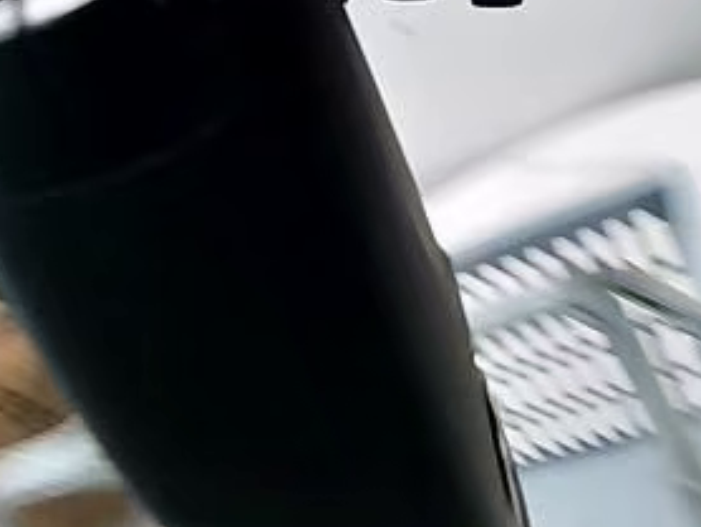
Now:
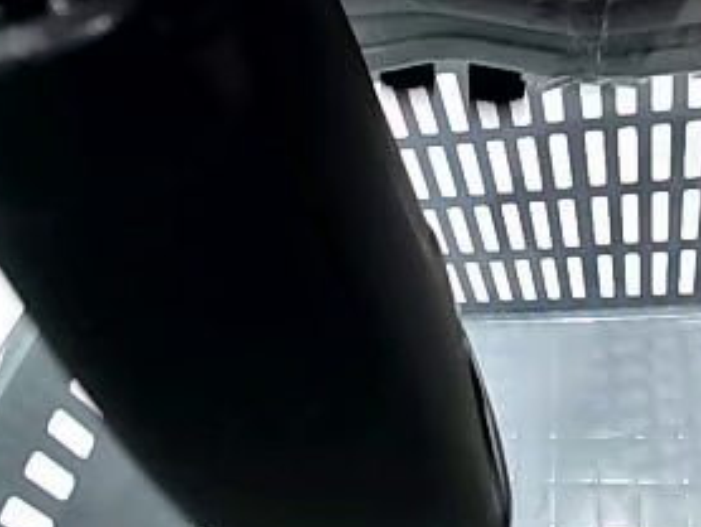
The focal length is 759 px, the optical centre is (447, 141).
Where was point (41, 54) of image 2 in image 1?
on the gripper
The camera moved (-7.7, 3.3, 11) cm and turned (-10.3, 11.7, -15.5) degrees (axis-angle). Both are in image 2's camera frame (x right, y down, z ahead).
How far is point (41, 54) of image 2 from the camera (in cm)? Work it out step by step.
In image 1: it moves with the camera, so can't triangulate
Depth by eye: about 4.3 cm
